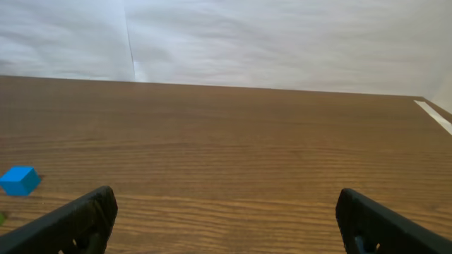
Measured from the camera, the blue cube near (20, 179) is 11.4 inches away.
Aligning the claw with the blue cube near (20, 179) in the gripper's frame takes 10.3 inches left and 4.7 inches down.
